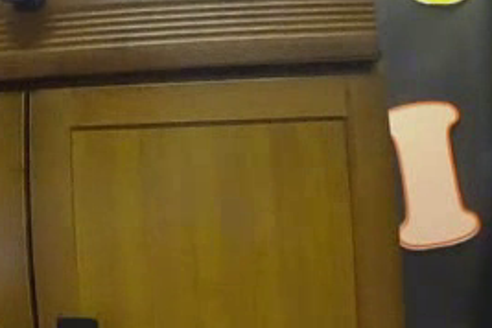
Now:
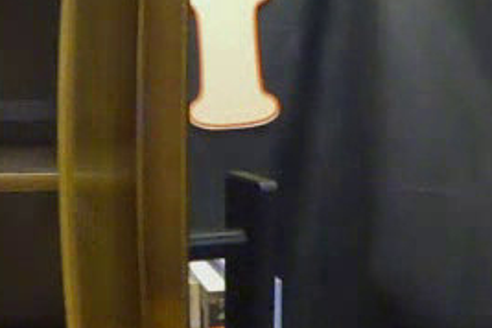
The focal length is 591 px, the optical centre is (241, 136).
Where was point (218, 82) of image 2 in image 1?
[422, 204]
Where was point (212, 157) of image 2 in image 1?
[423, 275]
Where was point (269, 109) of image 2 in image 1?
[471, 225]
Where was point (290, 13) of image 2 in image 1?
[478, 131]
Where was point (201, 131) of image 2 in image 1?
[411, 252]
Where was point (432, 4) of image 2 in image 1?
out of view
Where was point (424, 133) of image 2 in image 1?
out of view
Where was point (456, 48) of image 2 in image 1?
out of view
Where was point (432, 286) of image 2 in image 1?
out of view
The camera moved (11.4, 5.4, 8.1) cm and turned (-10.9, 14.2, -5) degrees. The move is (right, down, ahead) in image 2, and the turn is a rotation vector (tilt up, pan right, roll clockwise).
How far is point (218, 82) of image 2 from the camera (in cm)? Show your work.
Same point in image 1: (422, 204)
Lens distortion: too large to triangulate
Depth by eye ≈ 112.5 cm
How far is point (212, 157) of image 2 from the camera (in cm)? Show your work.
Same point in image 1: (423, 275)
Lens distortion: too large to triangulate
Depth by eye ≈ 113.2 cm
